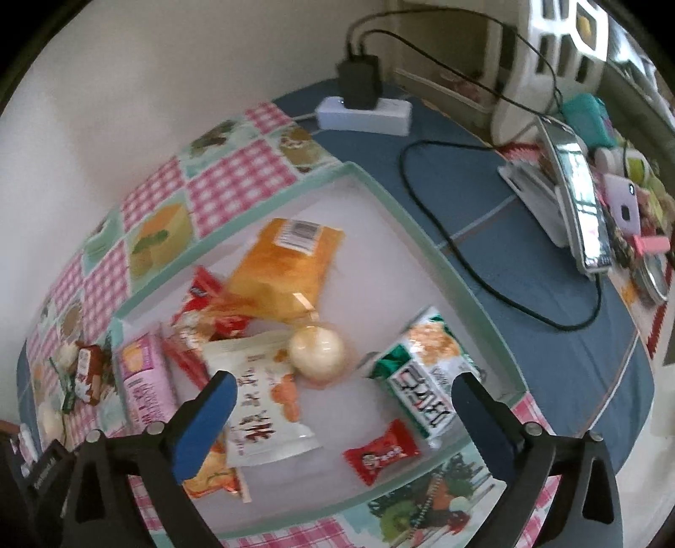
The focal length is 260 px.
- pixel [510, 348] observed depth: 164 millimetres
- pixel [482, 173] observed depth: 227 millimetres
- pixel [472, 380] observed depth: 90 millimetres
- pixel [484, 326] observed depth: 151 millimetres
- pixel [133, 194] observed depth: 292 millimetres
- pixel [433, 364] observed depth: 142 millimetres
